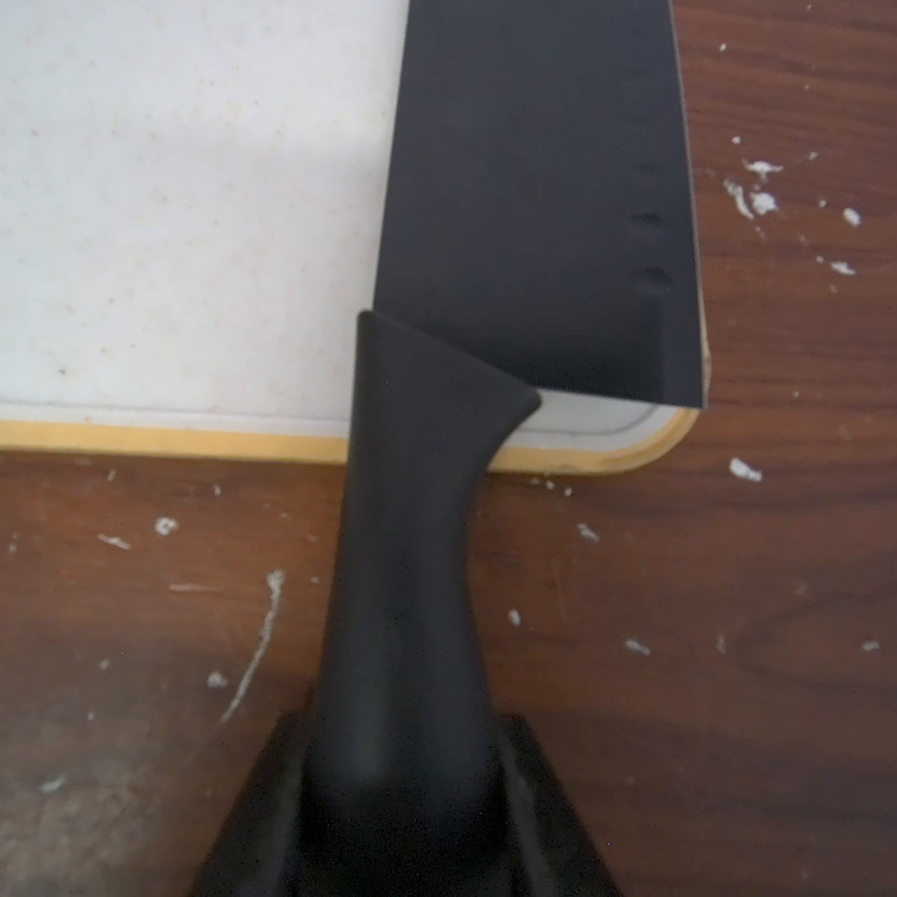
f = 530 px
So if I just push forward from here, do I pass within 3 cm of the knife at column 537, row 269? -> no
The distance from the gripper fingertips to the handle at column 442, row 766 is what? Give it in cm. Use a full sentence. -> The handle at column 442, row 766 is located 2.6 cm from the end effector's fingertips.
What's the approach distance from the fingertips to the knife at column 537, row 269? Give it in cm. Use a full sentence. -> The knife at column 537, row 269 lies ahead of the gripper tips, along the gripper axis, by 6.1 cm.
